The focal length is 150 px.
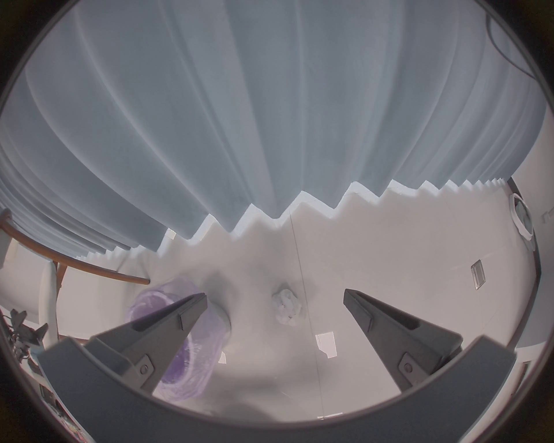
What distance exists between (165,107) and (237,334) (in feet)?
1.988

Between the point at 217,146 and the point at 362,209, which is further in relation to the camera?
the point at 362,209

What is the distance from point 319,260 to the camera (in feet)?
1.493

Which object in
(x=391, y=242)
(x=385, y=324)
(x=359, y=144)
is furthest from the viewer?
(x=391, y=242)

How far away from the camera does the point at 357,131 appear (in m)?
0.242

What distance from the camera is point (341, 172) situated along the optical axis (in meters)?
0.357

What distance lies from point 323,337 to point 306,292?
144 millimetres

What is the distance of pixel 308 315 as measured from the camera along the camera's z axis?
15.33 inches

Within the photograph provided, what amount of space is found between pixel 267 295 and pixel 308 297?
12.9 cm

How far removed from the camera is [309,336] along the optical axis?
36.2 centimetres

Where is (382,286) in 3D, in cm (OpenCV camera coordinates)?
(33.0, 20.1, 37.9)

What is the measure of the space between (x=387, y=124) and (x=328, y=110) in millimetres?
146

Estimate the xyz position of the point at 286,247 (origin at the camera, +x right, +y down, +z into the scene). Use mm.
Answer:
(35, 86, 493)

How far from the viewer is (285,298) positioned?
1.223 ft

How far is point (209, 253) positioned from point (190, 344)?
0.362 metres

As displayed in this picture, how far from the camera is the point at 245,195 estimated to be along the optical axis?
1.675 ft

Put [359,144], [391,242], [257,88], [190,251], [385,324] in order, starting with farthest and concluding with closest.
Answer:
[190,251]
[391,242]
[359,144]
[257,88]
[385,324]

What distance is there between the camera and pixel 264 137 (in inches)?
9.74

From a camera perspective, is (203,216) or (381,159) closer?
(381,159)

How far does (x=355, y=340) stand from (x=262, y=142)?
559 mm

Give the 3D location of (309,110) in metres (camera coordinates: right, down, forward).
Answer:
(0.069, -0.230, 0.260)

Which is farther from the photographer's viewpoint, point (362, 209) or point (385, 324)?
point (362, 209)

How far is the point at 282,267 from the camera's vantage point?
18.40 inches
